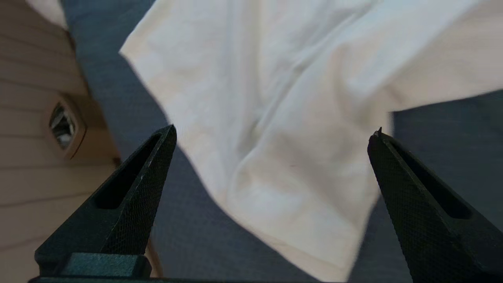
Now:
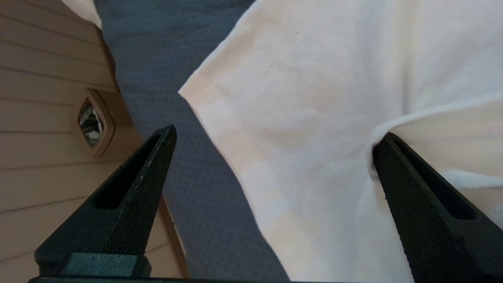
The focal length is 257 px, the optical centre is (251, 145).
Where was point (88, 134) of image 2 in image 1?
[59, 137]
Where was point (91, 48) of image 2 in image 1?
[64, 60]
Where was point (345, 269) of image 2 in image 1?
[230, 149]
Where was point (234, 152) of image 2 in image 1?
[161, 88]
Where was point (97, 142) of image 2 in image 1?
[68, 144]
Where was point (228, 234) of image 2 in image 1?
hidden
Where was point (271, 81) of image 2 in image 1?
[183, 33]
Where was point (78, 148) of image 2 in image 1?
[50, 151]
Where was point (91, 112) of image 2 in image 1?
[63, 116]
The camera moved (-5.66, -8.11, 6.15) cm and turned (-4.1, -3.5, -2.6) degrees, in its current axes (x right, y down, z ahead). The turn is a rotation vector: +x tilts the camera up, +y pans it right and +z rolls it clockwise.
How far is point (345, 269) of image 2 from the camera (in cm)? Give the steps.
Same point in image 1: (230, 149)
Lens distortion: small
Without the rotation = (230, 149) rotated by (4.1, 3.5, 2.6) degrees = (246, 130)
Shift in y = 130 - 269 = -139 px
Pixels from centre = 130 - 145 = -15 px
Depth = (focal length × move down - pixels from centre × move ahead) / shift = (257 × (-8.11) - (-15) × 6.15) / (-139) = (-2084.27 - (-92.25)) / (-139) = -1992.02 / (-139) = 14.3 cm
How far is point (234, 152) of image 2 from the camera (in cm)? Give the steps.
Same point in image 1: (161, 88)
Lens distortion: small
Without the rotation = (161, 88) rotated by (4.1, 3.5, 2.6) degrees = (180, 66)
Shift in y = 66 - 152 = -86 px
Pixels from centre = 66 - 145 = -79 px
Depth = (focal length × move down - pixels from centre × move ahead) / shift = (257 × (-8.11) - (-79) × 6.15) / (-86) = (-2084.27 - (-485.85)) / (-86) = -1598.42 / (-86) = 18.6 cm
